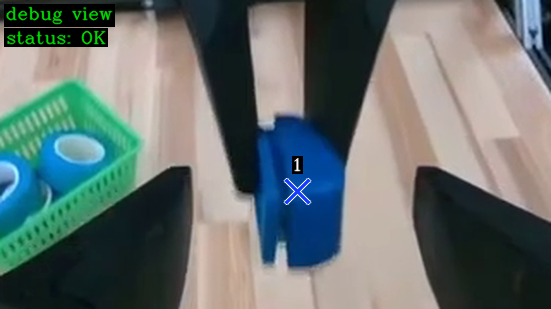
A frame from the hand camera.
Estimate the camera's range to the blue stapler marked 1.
0.101 m.
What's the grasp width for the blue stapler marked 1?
0.016 m.
